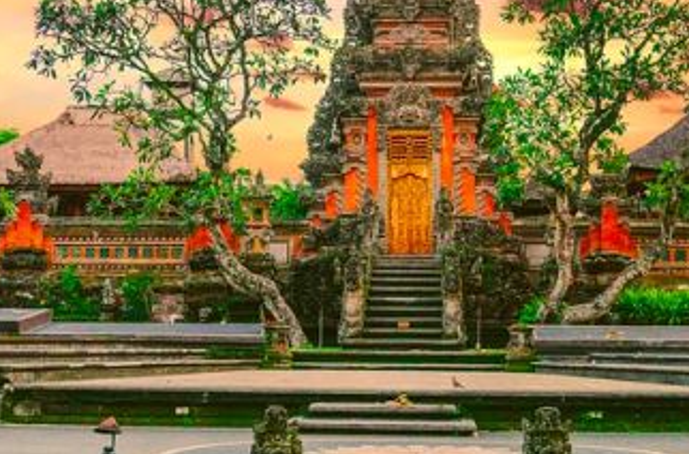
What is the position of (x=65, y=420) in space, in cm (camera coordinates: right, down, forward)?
(-360, 251, 1193)

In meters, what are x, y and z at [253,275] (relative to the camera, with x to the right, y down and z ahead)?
(-1.73, 0.94, 17.84)

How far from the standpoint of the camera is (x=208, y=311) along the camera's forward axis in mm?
19846

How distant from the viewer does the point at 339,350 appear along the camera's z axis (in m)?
16.0

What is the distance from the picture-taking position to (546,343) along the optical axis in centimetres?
1528

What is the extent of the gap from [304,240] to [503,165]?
4.99 meters

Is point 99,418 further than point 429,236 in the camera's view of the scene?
No

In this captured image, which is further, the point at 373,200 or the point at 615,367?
the point at 373,200

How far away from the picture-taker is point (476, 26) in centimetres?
3169

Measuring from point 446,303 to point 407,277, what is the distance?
74.0 inches

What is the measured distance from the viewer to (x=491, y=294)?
18608 mm

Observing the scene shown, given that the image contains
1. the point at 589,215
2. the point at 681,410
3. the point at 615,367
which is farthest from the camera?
the point at 589,215

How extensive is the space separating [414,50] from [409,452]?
1581 centimetres

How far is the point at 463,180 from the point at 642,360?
865cm

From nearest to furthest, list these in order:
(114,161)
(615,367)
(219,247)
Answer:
(615,367) < (219,247) < (114,161)

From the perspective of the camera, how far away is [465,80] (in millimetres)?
22985

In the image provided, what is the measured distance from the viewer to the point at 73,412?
1193 centimetres

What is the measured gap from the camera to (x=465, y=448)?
9.15m

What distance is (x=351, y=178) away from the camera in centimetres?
2197

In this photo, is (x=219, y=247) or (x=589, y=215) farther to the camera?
(x=589, y=215)

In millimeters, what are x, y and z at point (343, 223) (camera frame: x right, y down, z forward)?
(-8, -44, 19402)

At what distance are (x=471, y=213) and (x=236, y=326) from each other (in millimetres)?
6455

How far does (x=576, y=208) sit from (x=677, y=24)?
3.95 m
